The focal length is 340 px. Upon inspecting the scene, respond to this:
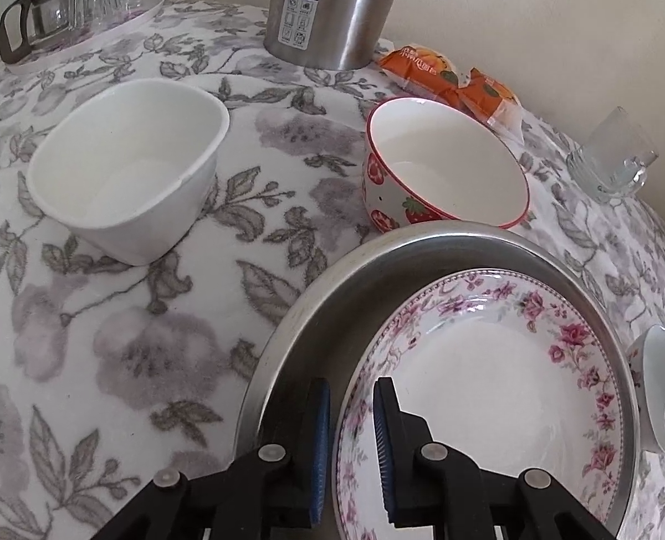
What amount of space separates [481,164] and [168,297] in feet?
0.748

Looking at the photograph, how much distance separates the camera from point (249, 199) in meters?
0.217

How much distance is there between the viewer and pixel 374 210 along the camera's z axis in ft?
0.687

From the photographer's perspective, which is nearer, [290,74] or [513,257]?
[513,257]

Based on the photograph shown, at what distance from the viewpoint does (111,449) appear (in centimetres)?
13.0

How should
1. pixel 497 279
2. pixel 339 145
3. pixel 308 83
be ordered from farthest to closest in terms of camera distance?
pixel 308 83 → pixel 339 145 → pixel 497 279

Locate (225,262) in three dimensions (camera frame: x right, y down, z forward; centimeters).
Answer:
(-6.2, -0.5, 19.3)

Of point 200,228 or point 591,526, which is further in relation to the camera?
point 200,228

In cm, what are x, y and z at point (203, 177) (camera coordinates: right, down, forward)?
(-6.6, -4.8, 16.2)

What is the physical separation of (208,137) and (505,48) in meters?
0.444

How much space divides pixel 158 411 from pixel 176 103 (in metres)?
0.178

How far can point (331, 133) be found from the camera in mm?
258

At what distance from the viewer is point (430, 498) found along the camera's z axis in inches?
2.39

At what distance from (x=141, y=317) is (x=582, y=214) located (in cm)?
41.2

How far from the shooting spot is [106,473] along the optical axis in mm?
123

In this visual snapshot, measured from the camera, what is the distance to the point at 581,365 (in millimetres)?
160

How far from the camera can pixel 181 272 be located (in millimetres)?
184

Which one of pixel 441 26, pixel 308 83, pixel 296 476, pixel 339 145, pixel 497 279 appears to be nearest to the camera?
pixel 296 476

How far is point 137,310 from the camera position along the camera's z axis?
0.167m

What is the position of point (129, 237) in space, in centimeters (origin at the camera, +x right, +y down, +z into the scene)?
(-9.6, -1.7, 14.1)

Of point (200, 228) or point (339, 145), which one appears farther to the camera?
point (339, 145)

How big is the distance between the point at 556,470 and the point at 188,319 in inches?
8.97

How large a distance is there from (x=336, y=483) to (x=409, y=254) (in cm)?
9.9
